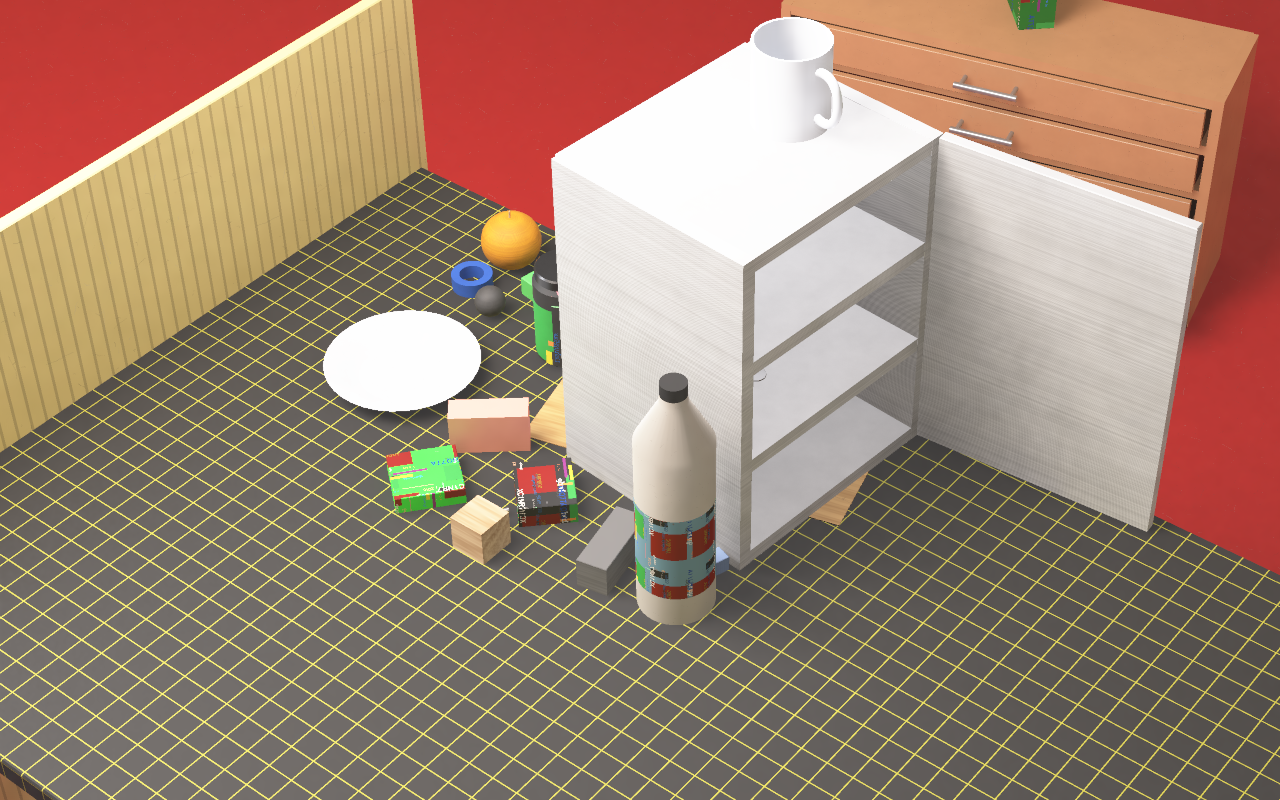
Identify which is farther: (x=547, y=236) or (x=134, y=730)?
(x=547, y=236)

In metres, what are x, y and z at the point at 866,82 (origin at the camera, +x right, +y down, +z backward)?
(0.383, -0.538, -4.011)

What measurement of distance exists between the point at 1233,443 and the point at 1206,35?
0.675 m

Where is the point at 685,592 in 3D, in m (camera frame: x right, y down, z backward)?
(0.049, 0.208, -2.557)

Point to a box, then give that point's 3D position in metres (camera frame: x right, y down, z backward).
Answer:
(545, 492), at (-0.108, 0.106, -2.711)

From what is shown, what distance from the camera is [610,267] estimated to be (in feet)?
8.333

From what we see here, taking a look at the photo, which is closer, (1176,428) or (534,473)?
(534,473)

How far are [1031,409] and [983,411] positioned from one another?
0.218 ft

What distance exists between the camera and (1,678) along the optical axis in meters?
2.547

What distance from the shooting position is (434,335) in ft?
9.712

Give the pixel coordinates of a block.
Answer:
[608,553]

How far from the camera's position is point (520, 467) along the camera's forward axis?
274.4 centimetres

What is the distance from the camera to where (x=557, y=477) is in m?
2.729

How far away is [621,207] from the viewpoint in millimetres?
2471

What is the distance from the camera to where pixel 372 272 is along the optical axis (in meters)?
3.079

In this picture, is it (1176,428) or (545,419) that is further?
(1176,428)

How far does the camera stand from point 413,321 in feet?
9.749

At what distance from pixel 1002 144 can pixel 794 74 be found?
1513 mm

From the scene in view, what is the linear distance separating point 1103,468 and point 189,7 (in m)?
2.814
